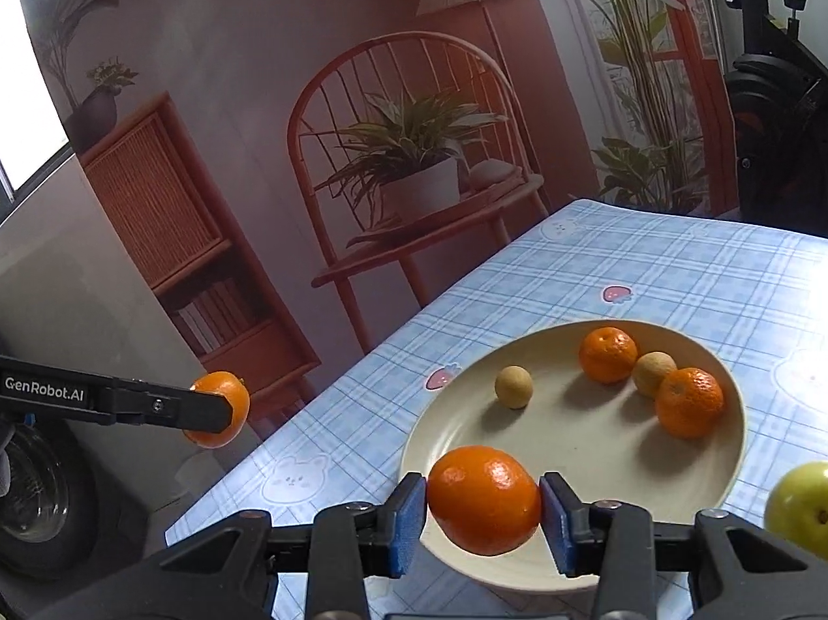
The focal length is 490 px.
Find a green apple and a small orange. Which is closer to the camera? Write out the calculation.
Green apple: at (817, 505), depth ≈ 15.2 cm
Small orange: at (481, 493), depth ≈ 13.0 cm
Depths: 13.0 < 15.2
Closer: small orange
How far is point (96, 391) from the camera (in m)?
0.140
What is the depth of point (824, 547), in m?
0.147
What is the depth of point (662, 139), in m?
0.883
